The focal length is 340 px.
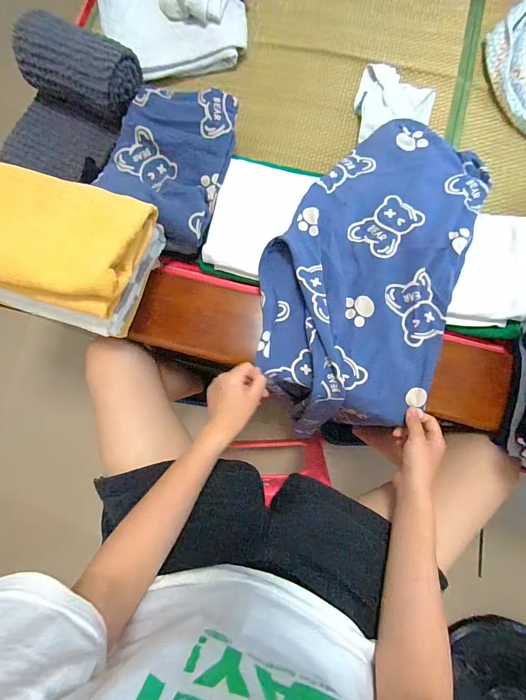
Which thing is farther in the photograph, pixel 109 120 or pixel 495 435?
pixel 109 120

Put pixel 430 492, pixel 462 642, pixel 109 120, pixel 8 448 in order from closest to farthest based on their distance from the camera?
pixel 430 492, pixel 109 120, pixel 462 642, pixel 8 448

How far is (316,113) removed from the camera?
63.6cm

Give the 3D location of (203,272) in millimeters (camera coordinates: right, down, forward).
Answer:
(-99, -130, 569)

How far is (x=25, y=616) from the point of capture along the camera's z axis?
0.26m

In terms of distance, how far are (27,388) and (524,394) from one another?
4.770 feet

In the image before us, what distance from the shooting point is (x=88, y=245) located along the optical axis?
421 millimetres

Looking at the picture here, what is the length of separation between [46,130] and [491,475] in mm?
916

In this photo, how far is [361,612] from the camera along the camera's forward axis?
40.2 centimetres

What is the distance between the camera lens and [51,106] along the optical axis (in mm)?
600

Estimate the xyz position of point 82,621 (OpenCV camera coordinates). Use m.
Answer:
(-0.148, 0.224, 0.279)

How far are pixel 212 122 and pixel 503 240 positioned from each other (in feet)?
1.61

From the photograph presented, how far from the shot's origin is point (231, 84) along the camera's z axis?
2.096ft

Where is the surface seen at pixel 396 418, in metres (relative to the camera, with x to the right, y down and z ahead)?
(0.197, 0.101, 0.502)

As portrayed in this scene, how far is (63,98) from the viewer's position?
58.6 cm

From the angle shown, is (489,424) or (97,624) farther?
(489,424)

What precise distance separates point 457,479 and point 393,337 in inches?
8.28

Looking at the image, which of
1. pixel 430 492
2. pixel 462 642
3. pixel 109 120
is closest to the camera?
pixel 430 492

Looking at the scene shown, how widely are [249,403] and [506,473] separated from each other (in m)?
0.38

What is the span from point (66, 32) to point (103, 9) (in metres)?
0.16

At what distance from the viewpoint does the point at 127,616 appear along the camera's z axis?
0.35m

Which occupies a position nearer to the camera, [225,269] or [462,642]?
[225,269]

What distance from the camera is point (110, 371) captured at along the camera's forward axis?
0.50 metres
